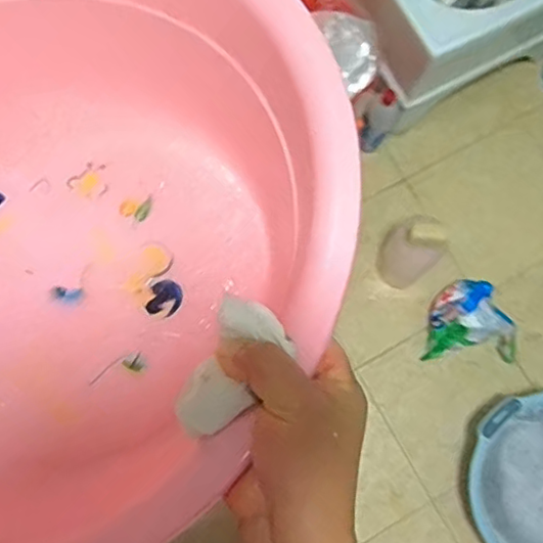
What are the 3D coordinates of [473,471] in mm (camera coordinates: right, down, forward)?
(428, 424, 1309)

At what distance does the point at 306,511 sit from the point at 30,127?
0.44m

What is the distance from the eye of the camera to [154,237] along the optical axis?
60.0cm

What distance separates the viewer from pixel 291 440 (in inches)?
11.15

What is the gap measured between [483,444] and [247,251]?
0.90m

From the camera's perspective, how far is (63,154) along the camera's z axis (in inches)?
23.18

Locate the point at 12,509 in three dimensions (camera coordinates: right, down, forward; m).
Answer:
(-0.191, 0.176, 0.468)

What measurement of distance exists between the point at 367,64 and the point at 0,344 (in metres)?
0.62

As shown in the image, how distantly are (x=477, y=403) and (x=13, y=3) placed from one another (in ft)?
3.91

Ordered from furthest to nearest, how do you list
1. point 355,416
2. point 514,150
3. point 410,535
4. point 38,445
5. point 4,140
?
point 514,150
point 410,535
point 4,140
point 38,445
point 355,416

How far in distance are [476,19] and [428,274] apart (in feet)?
1.84

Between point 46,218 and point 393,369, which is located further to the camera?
point 393,369

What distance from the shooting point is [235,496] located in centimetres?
30.5

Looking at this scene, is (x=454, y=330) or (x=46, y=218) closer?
(x=46, y=218)

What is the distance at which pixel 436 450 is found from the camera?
1365mm

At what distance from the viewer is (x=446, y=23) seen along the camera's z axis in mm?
1055

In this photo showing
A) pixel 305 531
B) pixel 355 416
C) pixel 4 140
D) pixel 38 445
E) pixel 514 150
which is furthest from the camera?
pixel 514 150

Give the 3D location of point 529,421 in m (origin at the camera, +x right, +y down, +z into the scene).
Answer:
(0.539, 0.315, 1.295)

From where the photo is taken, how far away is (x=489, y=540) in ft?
4.23

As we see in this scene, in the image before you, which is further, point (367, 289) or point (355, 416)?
point (367, 289)

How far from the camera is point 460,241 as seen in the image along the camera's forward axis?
1.42m

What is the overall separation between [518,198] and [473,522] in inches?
29.03

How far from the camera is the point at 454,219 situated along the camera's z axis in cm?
144.0
